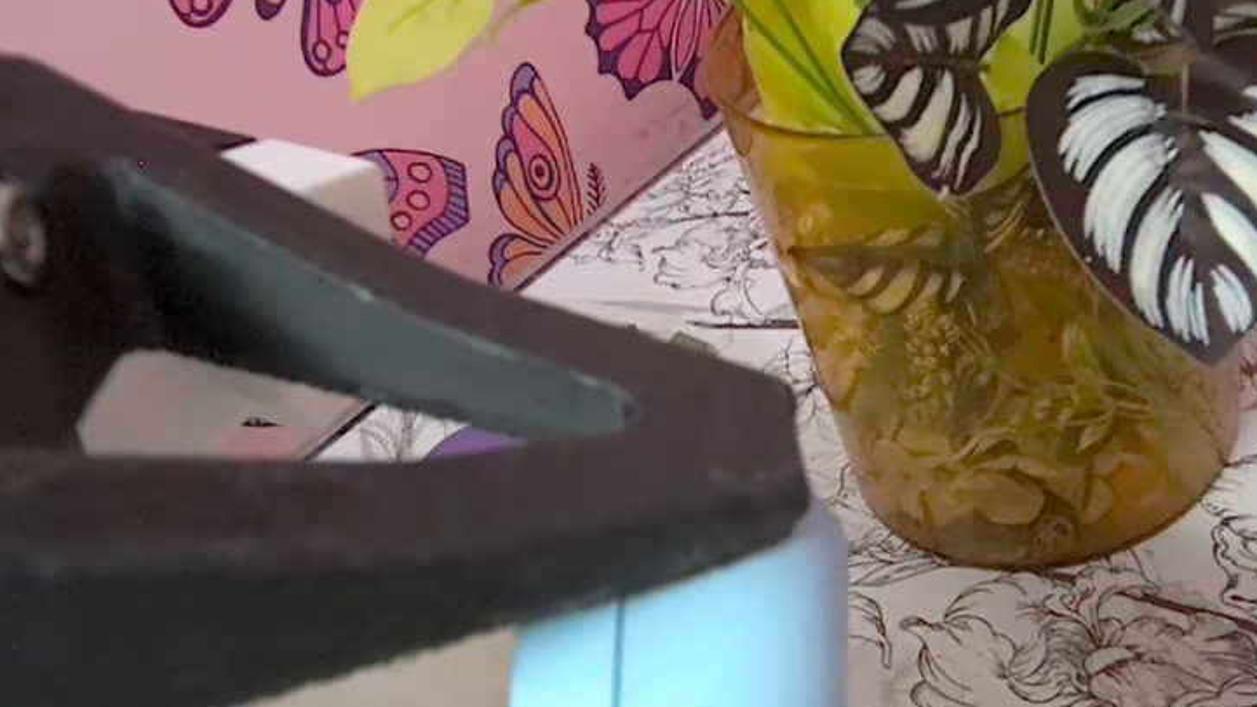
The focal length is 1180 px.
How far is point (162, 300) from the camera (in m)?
0.103
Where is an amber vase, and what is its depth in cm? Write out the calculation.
Position in the image: (1040, 432)
Endpoints: (707, 55), (1145, 537)
Size in the image = sqrt((1145 - 707)^2 + (537 - 55)^2) = 651 px
True size: about 20.4 cm
Distance from the camera = focal length * true size / size in the image = 1180 * 20.4 / 651 = 37.0 cm
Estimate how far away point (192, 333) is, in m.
0.104
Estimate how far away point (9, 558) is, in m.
0.065
